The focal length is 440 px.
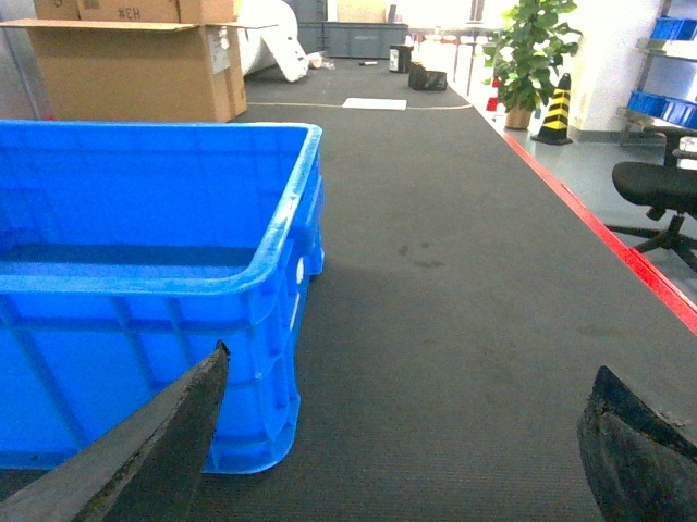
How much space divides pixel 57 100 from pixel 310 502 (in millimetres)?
1256

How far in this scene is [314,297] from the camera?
19.53 inches

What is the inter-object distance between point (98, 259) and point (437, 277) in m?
0.418

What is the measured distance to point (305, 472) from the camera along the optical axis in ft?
1.030

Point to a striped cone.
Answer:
(558, 109)

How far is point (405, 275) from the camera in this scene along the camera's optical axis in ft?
1.769

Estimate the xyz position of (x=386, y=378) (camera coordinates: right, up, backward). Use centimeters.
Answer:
(2.7, -9.7, -38.9)

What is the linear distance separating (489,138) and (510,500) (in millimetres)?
969

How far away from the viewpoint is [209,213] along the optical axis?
0.532 m

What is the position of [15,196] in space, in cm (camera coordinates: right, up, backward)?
(-41.6, 9.2, -53.1)

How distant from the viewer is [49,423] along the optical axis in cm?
28.4

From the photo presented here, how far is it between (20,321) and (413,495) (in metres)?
0.265

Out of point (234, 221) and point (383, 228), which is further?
point (383, 228)

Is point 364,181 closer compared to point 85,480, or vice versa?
point 85,480

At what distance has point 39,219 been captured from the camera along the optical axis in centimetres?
54.6

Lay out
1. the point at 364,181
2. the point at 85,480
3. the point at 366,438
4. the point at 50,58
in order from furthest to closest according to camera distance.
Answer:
the point at 50,58
the point at 364,181
the point at 366,438
the point at 85,480

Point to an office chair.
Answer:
(659, 190)

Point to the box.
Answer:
[132,218]

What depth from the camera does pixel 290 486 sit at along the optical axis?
1.003 feet

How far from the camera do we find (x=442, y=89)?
1.722 meters
